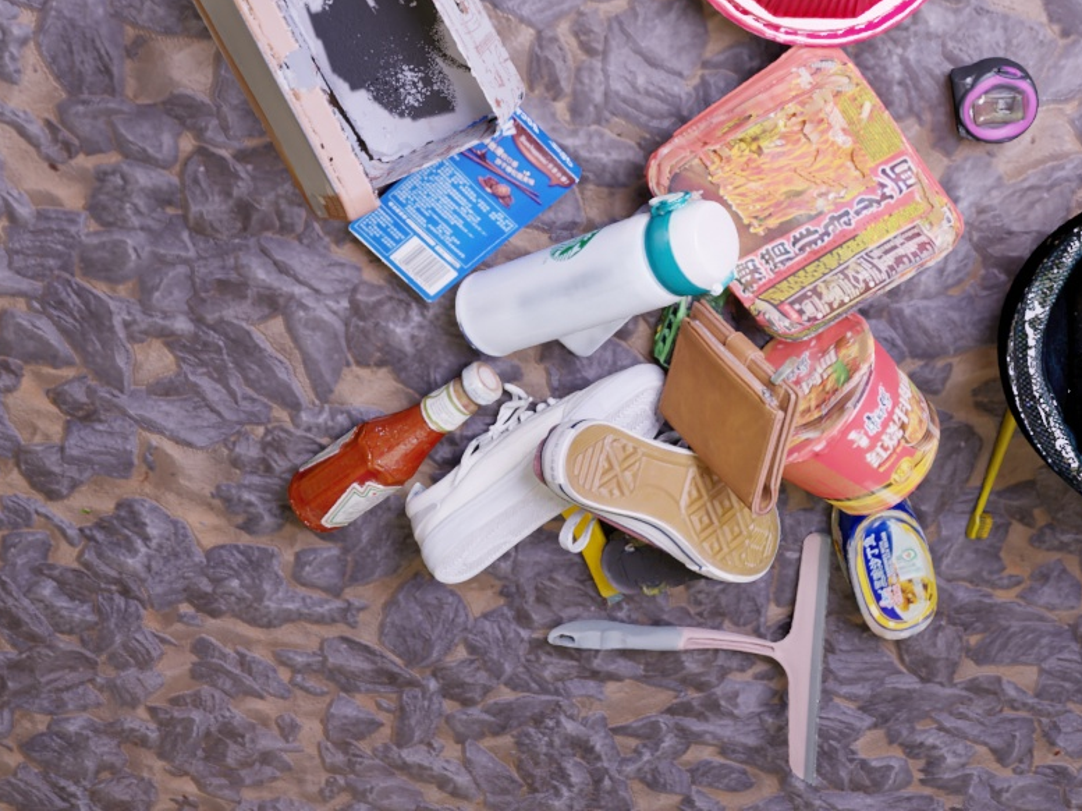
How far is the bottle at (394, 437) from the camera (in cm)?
102.8
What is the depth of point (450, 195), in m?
0.916
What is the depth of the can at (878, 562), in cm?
108.3
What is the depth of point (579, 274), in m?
0.856
